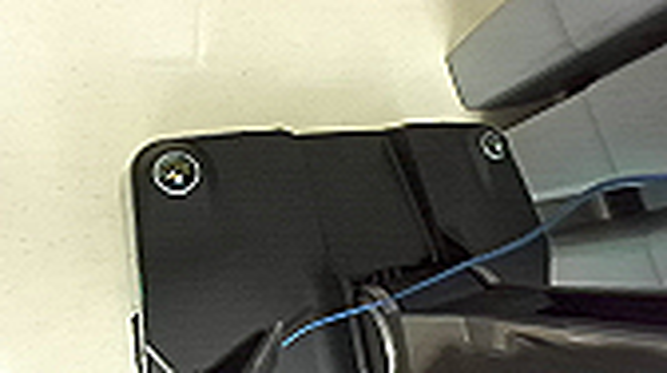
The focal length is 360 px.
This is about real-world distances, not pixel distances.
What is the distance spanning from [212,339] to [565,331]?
0.350 m

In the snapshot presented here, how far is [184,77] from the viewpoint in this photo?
0.784 meters

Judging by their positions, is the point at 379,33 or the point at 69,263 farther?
the point at 379,33

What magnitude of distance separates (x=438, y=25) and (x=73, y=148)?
101.6 centimetres

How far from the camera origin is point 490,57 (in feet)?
3.092

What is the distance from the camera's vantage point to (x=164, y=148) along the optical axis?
0.449 meters

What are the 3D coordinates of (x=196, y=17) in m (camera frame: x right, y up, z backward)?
(-0.314, 0.389, -0.829)

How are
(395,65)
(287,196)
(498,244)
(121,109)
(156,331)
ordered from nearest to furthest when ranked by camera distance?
(156,331)
(287,196)
(498,244)
(121,109)
(395,65)

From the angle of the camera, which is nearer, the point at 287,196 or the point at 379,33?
the point at 287,196

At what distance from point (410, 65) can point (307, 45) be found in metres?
0.309

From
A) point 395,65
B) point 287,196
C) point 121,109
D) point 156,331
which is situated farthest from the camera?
point 395,65

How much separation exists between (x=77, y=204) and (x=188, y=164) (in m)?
0.347

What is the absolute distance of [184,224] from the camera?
1.440 ft

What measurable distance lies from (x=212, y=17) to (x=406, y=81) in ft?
1.737

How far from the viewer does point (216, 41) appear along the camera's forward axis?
833 millimetres

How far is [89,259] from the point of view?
24.94 inches

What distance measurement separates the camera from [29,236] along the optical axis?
24.18 inches

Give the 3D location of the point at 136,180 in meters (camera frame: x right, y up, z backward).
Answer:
(-0.234, 0.007, -0.431)

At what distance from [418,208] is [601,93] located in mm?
462

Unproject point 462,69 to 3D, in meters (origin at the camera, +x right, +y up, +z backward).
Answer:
(0.368, 0.333, -1.024)

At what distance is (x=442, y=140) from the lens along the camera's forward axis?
2.059 feet

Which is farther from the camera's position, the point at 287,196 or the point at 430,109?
the point at 430,109

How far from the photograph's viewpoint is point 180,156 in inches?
17.71
